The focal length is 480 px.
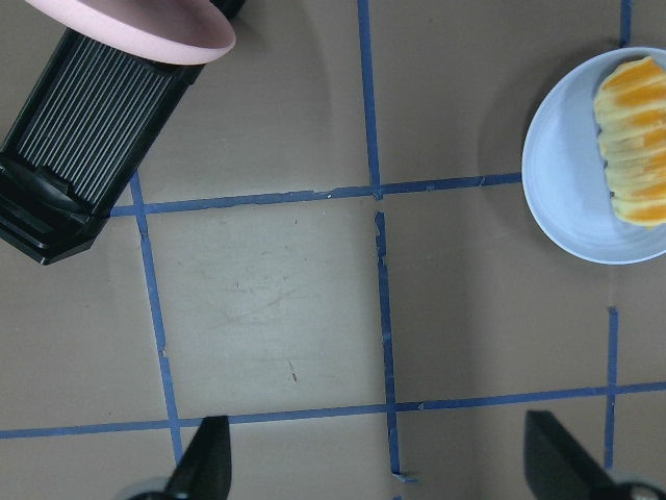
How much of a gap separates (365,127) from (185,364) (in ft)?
1.023

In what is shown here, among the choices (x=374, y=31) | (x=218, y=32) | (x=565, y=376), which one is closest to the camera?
(x=218, y=32)

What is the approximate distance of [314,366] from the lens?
518mm

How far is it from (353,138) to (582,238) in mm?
250

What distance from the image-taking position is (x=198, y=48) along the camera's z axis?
327 millimetres

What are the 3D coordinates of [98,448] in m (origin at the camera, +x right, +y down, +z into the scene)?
(-0.268, 0.224, 0.538)

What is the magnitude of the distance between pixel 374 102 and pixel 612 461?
47.7 centimetres

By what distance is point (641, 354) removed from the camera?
1.692ft

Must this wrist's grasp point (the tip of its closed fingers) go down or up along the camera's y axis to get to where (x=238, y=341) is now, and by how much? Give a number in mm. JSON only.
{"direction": "down", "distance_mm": 39}

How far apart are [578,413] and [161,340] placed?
460 millimetres

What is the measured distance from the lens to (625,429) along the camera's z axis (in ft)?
1.750

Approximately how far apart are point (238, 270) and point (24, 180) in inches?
8.54

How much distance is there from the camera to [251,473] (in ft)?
1.785

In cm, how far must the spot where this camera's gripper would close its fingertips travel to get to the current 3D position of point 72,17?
27.4

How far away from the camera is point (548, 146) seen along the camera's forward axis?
46.8 centimetres

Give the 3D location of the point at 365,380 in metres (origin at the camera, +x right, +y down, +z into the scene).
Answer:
(0.030, 0.142, 0.521)

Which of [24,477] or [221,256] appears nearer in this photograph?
[221,256]

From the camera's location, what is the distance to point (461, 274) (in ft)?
1.632

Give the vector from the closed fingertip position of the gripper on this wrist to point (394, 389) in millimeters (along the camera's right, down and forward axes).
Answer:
(50, 94, 363)

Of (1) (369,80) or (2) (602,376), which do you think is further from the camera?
(2) (602,376)

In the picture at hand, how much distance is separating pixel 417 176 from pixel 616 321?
263 millimetres

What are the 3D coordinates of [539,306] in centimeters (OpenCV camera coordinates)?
(21.2, 6.0, 50.5)

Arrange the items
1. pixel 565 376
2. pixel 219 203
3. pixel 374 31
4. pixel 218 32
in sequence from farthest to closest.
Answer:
1. pixel 565 376
2. pixel 219 203
3. pixel 374 31
4. pixel 218 32

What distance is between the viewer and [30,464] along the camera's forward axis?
54.2cm

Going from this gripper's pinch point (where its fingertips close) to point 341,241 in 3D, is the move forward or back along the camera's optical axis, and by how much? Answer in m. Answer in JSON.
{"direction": "forward", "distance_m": 0.330}

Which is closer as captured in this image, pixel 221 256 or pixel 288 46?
pixel 288 46

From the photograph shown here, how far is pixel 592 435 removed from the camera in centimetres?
53.5
